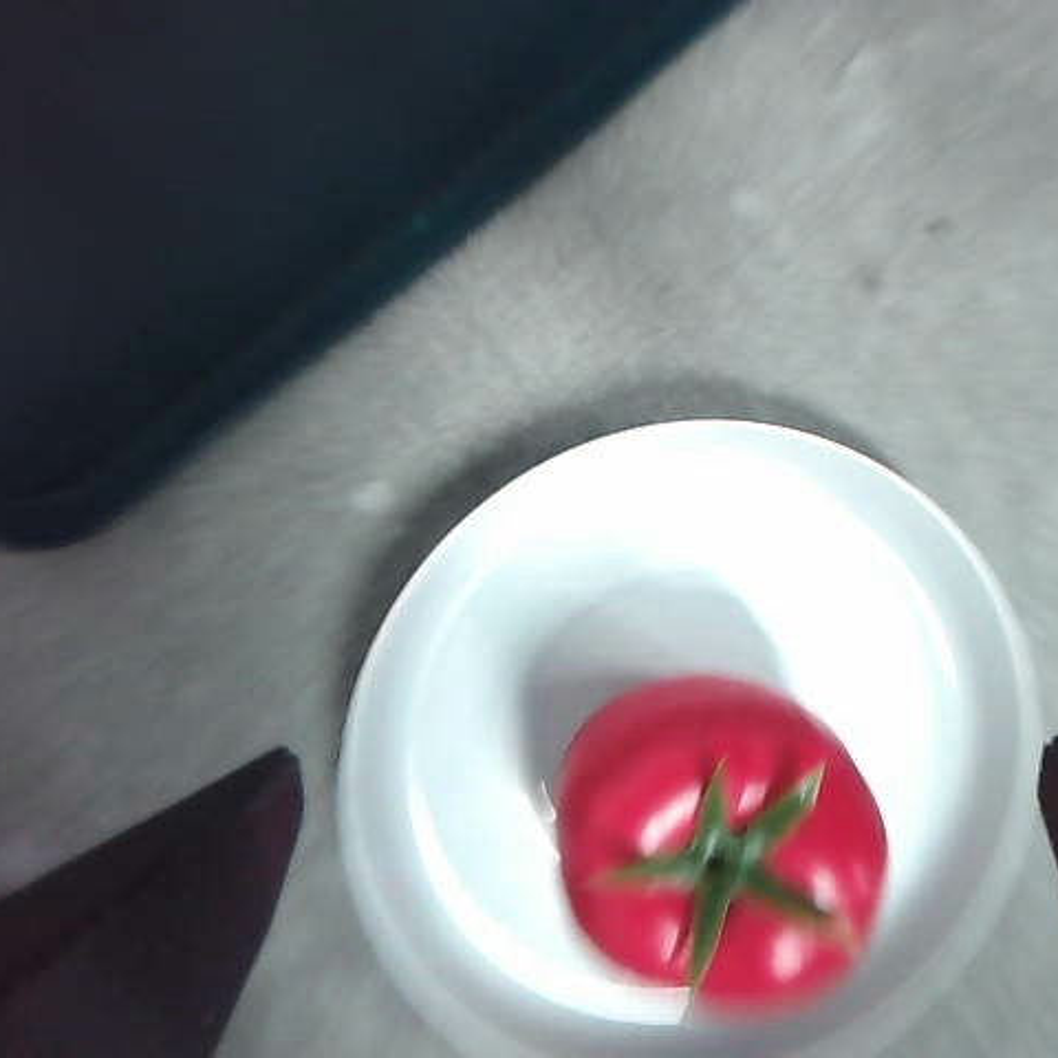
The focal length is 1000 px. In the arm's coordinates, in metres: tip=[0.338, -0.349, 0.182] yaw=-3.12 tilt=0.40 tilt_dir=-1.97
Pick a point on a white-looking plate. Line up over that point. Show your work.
White-looking plate: at (922, 576)
Going straight down, the gripper lands at: (587, 641)
Offset right in the picture ≈ 0.093 m
Offset up in the picture ≈ 0.017 m
Picture right, in the arm's axes = (cos(yaw), sin(yaw)) = (cos(-3.12), sin(-3.12)) = (-1.000, -0.022)
Picture up, in the arm's axes = (-sin(yaw), cos(yaw)) = (0.022, -1.000)
Move = offset right · picture right + offset up · picture up = 0.093 · (-1.000, -0.022) + 0.017 · (0.022, -1.000) = (-0.093, -0.019) m
Target = tip + move = (0.338, -0.349) + (-0.093, -0.019) = (0.245, -0.368) m
Length of the move = √((-0.093)² + (-0.019)²) = 0.095 m
Lined up already (within 0.02 m)? 0.095 ≥ 0.02, so no
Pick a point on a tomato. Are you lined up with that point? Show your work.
Tomato: at (721, 840)
Going straight down, the gripper lands at: (587, 641)
Offset right in the picture ≈ 0.025 m
Offset up in the picture ≈ -0.039 m
Picture right, in the arm's axes = (cos(yaw), sin(yaw)) = (cos(-3.12), sin(-3.12)) = (-1.000, -0.022)
Picture up, in the arm's axes = (-sin(yaw), cos(yaw)) = (0.022, -1.000)
Move = offset right · picture right + offset up · picture up = 0.025 · (-1.000, -0.022) + (-0.039) · (0.022, -1.000) = (-0.026, 0.038) m
Target = tip + move = (0.338, -0.349) + (-0.026, 0.038) = (0.312, -0.311) m
Length of the move = √((-0.026)² + 0.038²) = 0.046 m
Lined up (within 0.02 m)? 0.046 ≥ 0.02, so no
